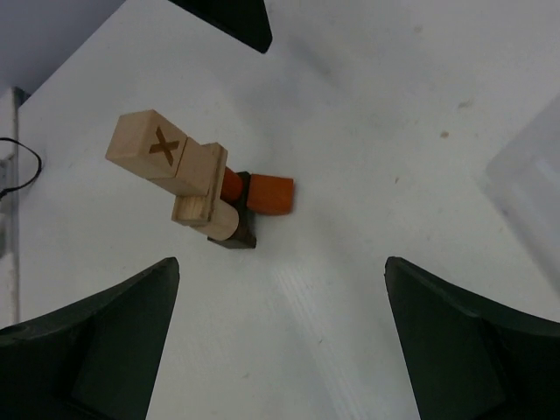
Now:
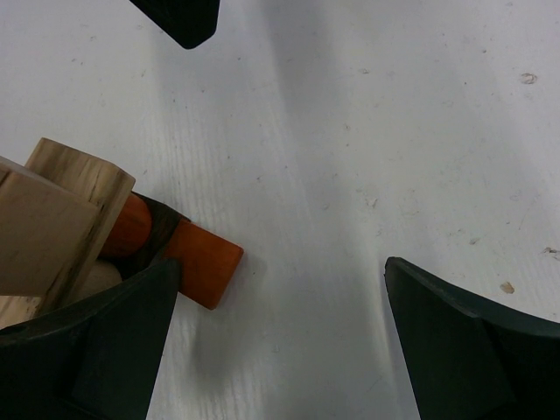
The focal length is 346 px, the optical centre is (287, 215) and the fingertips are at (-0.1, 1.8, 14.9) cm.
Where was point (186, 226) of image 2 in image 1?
[256, 177]
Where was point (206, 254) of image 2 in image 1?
[271, 189]
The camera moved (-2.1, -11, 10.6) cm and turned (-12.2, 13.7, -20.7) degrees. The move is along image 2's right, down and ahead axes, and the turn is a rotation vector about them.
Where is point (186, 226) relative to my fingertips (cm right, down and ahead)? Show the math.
In image 1: (256, 177)
Lens distortion: small
Corrected for the turn = (256, 177) rotated by (12.2, -13.7, 20.7) degrees = (198, 72)
Disparity in y = 72 - 226 = -154 px
Pixels from centre = 72 - 215 = -143 px
Depth = (focal length × move down - pixels from centre × move ahead) / disparity = (346 × (-11) - (-143) × 10.6) / (-154) = (-3806 - (-1515.8)) / (-154) = -2290.2 / (-154) = 14.9 cm
Right of the camera = (x - centre x) × depth / focal length = (186 - 287) × 14.9 / 346 = -4.3 cm
Down from the camera = (y - centre y) × depth / focal length = (226 - 215) × 14.9 / 346 = 0.5 cm
Offset = (right, down, depth) - fingertips = (-4.3, 0.5, 14.9) - (-0.1, 1.8, 14.9) = (-4.2, -1.3, 0.0) cm
If I closed now, would that point be between the fingertips? maybe
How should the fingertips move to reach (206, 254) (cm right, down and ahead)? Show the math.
In image 1: (271, 189)
Lens distortion: small
Corrected for the turn = (271, 189) rotated by (12.2, -13.7, 20.7) degrees = (210, 91)
Disparity in y = 91 - 254 = -163 px
Pixels from centre = 91 - 215 = -124 px
Depth = (focal length × move down - pixels from centre × move ahead) / disparity = (346 × (-11) - (-124) × 10.6) / (-163) = (-3806 - (-1314.4)) / (-163) = -2491.6 / (-163) = 15.3 cm
Right of the camera = (x - centre x) × depth / focal length = (206 - 287) × 15.3 / 346 = -3.6 cm
Down from the camera = (y - centre y) × depth / focal length = (254 - 215) × 15.3 / 346 = 1.7 cm
Offset = (right, down, depth) - fingertips = (-3.6, 1.7, 15.3) - (-0.1, 1.8, 14.9) = (-3.5, -0.1, 0.4) cm
If I closed now, would that point be between the fingertips? maybe
